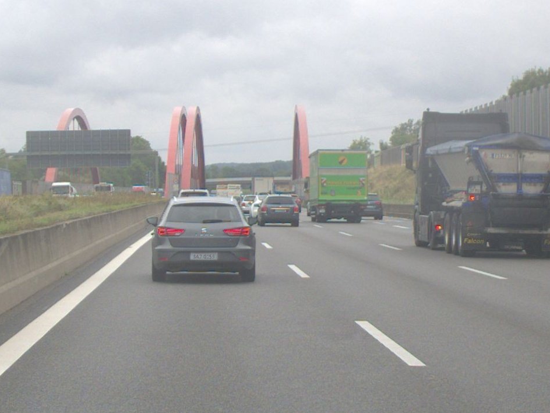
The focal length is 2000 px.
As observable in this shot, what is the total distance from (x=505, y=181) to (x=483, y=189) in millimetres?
6183

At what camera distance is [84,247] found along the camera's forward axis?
1468 inches

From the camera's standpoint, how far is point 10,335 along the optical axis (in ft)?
67.4

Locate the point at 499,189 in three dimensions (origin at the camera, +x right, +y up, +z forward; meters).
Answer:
(5.16, 0.39, 46.07)

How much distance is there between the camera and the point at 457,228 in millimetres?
52803

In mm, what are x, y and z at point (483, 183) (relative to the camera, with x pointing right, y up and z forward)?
(5364, 590, 51624)

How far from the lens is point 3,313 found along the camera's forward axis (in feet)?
73.3

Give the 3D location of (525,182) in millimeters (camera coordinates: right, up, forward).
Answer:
(5744, 542, 45990)

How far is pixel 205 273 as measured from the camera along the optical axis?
102ft

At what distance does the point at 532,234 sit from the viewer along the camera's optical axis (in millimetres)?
46937

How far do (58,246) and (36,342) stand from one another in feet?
38.9

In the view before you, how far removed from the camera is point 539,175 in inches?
1811

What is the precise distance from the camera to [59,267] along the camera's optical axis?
3134 centimetres

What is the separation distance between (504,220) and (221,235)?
55.1 feet

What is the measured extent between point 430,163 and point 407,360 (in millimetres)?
40532

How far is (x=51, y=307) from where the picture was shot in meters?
25.4
